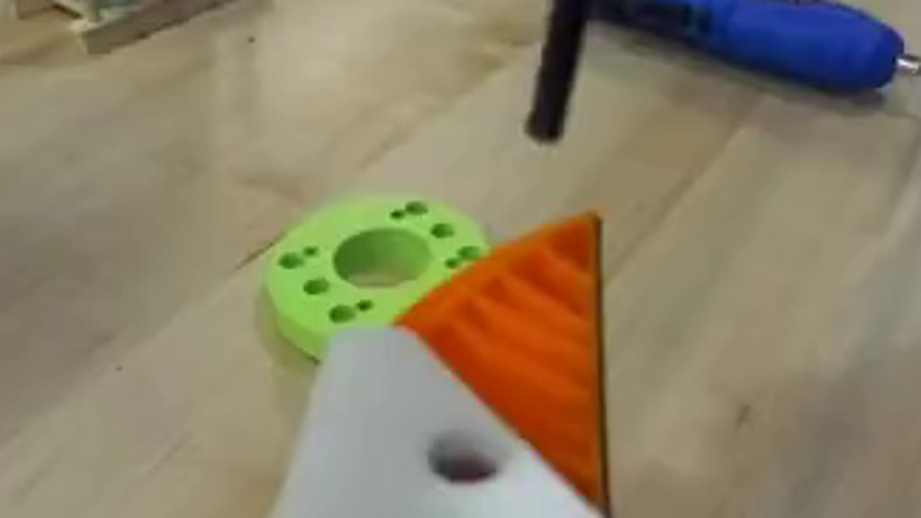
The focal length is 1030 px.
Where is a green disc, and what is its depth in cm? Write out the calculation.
Position in the image: (378, 247)
Endpoints: (273, 305), (463, 215)
Size in pixels = sqrt((463 - 273)^2 + (305 - 215)^2) = 210 px
True size: about 8.5 cm
Depth = focal length * true size / size in pixels = 1030 * 8.5 / 210 = 41.7 cm
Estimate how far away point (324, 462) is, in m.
0.129
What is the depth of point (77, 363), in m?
0.381
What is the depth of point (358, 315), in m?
0.381
